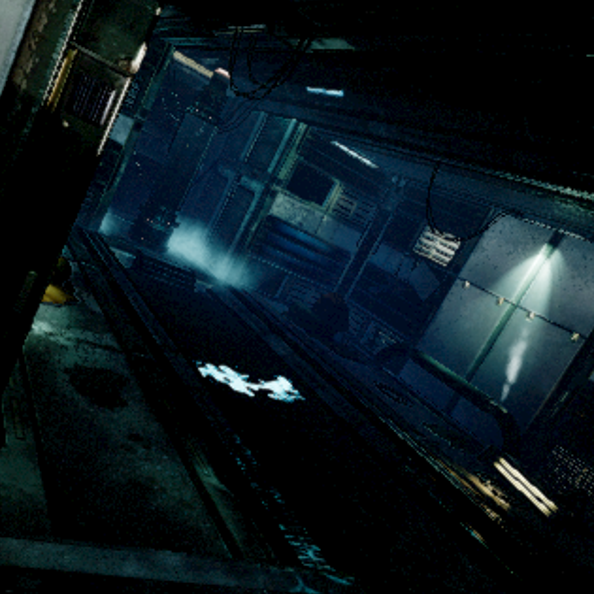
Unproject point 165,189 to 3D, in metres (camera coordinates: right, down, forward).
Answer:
(-3.60, -2.84, 15.91)

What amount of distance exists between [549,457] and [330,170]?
27.7 feet

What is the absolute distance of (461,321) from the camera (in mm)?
14025

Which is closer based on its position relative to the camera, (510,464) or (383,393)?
(510,464)

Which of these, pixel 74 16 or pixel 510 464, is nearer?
pixel 74 16

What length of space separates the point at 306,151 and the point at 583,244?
21.5 feet

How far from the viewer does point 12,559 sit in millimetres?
3103

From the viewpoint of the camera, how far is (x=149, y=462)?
5.07 metres

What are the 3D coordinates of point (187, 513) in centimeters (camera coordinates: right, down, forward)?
(-89, 173, 464)

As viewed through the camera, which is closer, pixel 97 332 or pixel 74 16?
pixel 74 16

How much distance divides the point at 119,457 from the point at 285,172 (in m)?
11.4

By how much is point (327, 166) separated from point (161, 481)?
12.2 m

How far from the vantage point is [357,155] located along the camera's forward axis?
16.0 m

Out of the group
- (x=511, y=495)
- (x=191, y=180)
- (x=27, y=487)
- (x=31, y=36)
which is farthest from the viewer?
(x=191, y=180)

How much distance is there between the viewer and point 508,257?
538 inches

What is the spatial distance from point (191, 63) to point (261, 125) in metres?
2.54

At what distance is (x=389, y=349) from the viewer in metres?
14.6

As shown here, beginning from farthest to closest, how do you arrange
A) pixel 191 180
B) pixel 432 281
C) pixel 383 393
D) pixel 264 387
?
pixel 191 180, pixel 432 281, pixel 383 393, pixel 264 387

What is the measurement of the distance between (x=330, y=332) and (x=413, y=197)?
183 inches

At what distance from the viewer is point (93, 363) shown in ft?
21.2

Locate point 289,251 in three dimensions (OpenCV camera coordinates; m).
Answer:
(-0.31, -1.17, 16.30)

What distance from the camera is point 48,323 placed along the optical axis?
6.87 meters

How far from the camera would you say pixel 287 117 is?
617 inches
